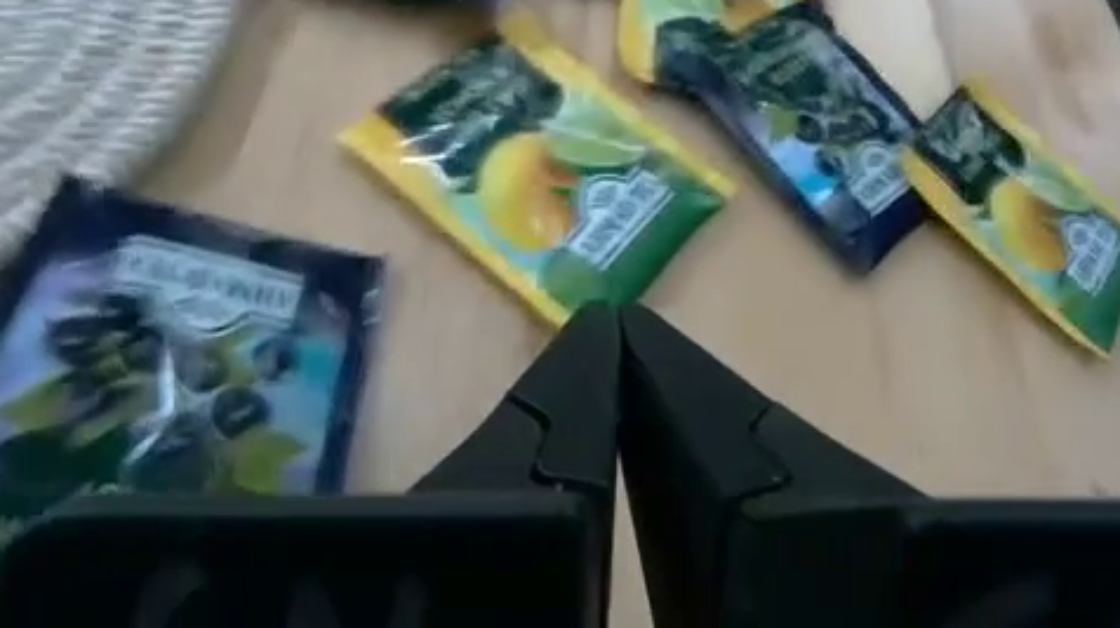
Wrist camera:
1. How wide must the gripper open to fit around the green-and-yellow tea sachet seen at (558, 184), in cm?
I'd put it at 7.5 centimeters.
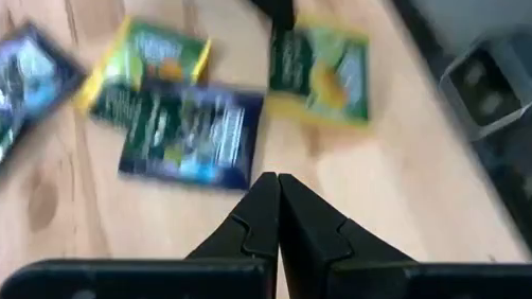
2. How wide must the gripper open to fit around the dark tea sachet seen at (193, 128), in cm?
I'd put it at 7.4 centimeters.
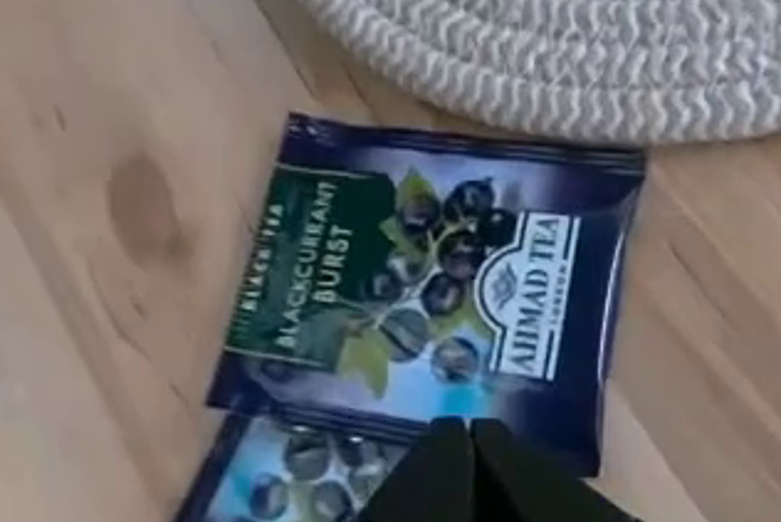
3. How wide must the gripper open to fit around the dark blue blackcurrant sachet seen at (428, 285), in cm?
I'd put it at 7.5 centimeters.
